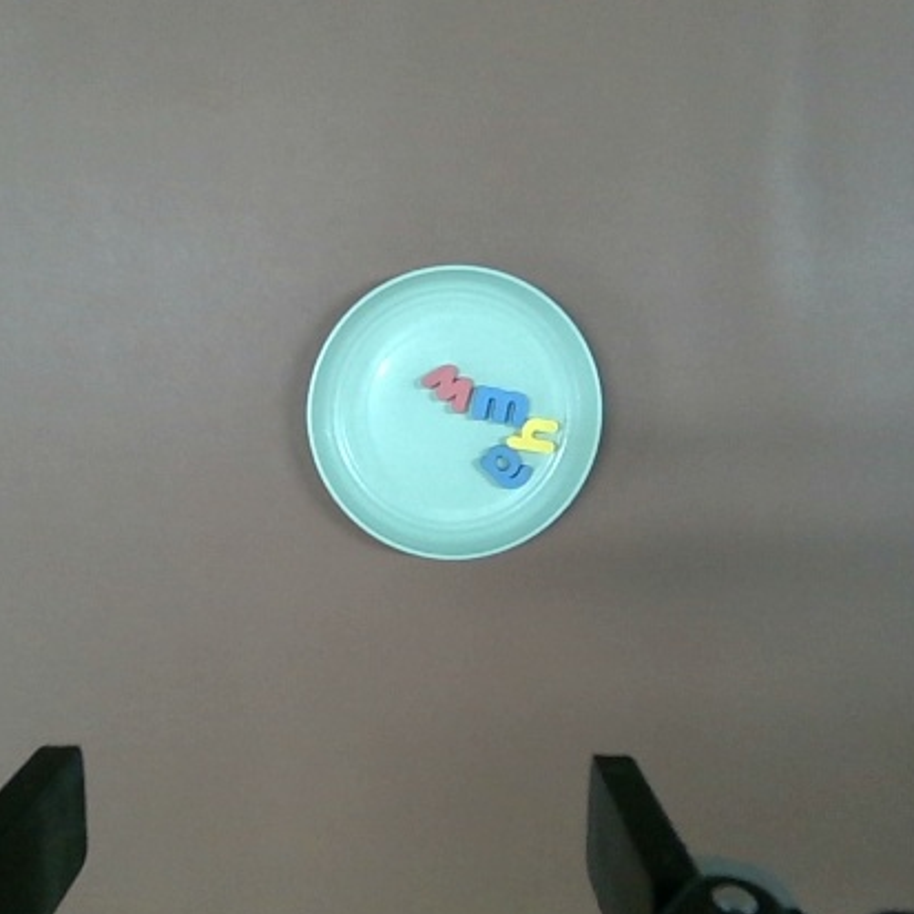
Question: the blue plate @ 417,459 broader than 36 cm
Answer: no

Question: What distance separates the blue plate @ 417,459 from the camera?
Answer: 23.9 in

